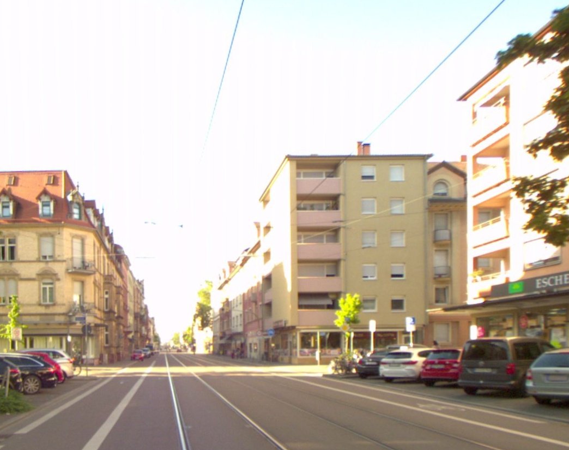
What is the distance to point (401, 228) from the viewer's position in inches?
1837

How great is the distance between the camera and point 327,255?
4481 cm

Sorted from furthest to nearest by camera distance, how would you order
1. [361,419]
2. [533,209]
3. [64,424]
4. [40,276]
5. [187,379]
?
[40,276] → [187,379] → [533,209] → [361,419] → [64,424]

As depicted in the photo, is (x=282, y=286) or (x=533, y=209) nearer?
(x=533, y=209)

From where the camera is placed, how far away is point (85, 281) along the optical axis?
4161cm

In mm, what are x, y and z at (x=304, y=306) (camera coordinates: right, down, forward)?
(1591, 7083, 44921)

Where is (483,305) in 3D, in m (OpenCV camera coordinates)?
(9.23, 4.09, 26.73)

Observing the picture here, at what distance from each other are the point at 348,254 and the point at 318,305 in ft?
15.9

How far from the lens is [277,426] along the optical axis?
984cm

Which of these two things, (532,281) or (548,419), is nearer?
(548,419)

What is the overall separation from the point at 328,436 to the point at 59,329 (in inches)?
1417

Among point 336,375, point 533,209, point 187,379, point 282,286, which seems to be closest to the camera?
point 533,209

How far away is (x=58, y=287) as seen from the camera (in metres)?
39.5

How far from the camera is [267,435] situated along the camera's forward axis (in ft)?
28.7

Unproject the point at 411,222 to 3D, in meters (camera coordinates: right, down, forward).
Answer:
(10.09, 0.19, 46.99)

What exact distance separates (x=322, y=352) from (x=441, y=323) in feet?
35.0

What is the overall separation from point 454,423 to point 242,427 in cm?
482

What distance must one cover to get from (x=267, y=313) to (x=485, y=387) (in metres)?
39.3

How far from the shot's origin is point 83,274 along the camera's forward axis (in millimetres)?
41380

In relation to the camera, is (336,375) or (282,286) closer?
(336,375)

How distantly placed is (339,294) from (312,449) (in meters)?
37.9

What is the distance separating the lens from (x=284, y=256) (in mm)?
46224

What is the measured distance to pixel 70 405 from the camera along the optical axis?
13433mm
